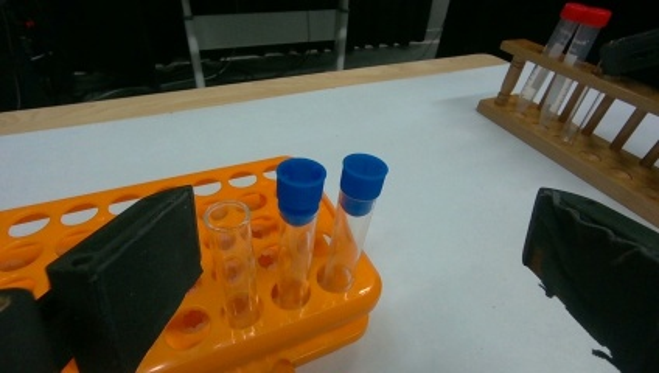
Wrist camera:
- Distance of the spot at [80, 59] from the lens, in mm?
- 1604 millimeters
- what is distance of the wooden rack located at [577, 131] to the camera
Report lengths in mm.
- 367 millimeters
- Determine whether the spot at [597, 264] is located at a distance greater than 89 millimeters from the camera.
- no
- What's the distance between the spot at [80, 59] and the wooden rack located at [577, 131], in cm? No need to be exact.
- 200 centimeters
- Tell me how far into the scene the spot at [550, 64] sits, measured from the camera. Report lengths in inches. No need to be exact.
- 13 inches
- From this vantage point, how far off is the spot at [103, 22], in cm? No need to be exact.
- 140 centimeters
